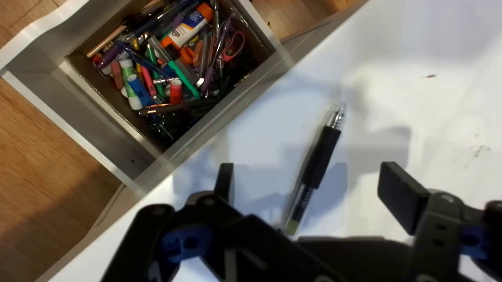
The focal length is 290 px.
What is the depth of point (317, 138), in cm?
17.9
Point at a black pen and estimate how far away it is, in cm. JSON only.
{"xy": [318, 161], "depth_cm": 17.0}
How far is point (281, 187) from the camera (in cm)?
18.1
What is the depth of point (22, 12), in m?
0.741
